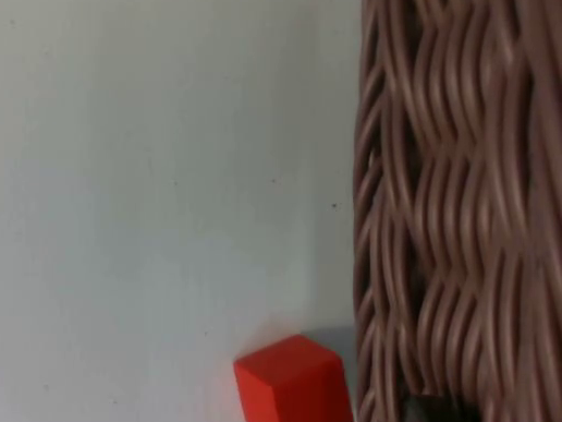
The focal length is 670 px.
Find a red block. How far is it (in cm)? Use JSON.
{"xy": [292, 394], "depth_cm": 22.9}
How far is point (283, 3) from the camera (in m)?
0.235
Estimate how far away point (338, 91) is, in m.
0.250
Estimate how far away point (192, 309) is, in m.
0.239
